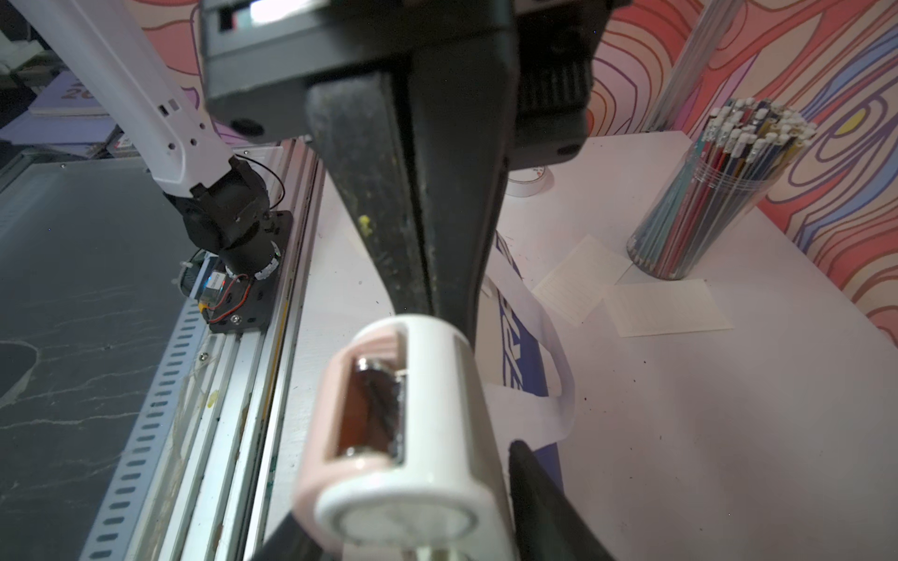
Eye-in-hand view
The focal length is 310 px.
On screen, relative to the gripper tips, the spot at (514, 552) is lower.
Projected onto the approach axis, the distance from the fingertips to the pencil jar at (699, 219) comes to 28.7 centimetres.
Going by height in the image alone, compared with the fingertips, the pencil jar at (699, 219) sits higher.
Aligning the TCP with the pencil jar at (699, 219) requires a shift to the right.
